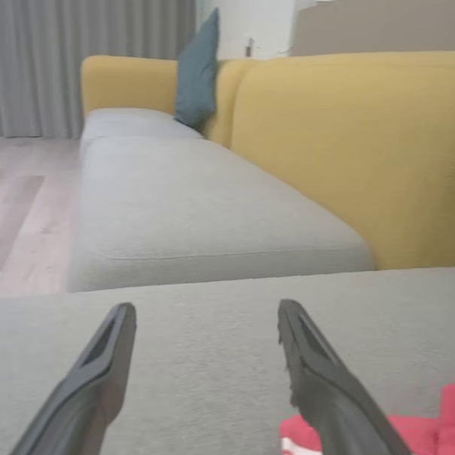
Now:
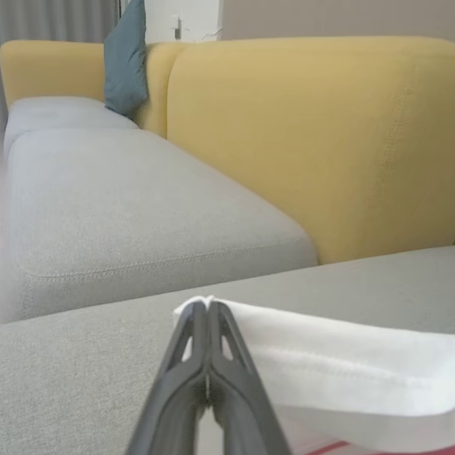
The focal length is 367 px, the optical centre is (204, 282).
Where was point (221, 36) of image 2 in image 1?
[291, 53]
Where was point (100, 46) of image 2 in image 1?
[173, 63]
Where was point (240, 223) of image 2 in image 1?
[298, 226]
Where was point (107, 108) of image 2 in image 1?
[176, 120]
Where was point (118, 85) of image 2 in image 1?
[188, 98]
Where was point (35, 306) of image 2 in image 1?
[101, 284]
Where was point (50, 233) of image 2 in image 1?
[119, 221]
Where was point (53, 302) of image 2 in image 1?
[117, 282]
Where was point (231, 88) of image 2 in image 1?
[298, 101]
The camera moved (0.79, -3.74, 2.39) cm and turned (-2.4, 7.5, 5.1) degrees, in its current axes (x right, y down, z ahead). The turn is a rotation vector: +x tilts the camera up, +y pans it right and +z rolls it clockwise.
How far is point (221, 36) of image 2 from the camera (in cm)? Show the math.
Same point in image 1: (291, 53)
Lens distortion: small
Without the rotation = (291, 53) rotated by (2.4, -7.5, -5.1) degrees = (222, 31)
Shift in y = 31 - 36 = -5 px, too small to triangulate
Depth ≈ 162.7 cm
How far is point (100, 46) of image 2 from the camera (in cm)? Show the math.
Same point in image 1: (173, 63)
Lens distortion: small
Without the rotation = (173, 63) rotated by (2.4, -7.5, -5.1) degrees = (101, 42)
Shift in y = 42 - 46 = -4 px, too small to triangulate
Depth ≈ 244.9 cm
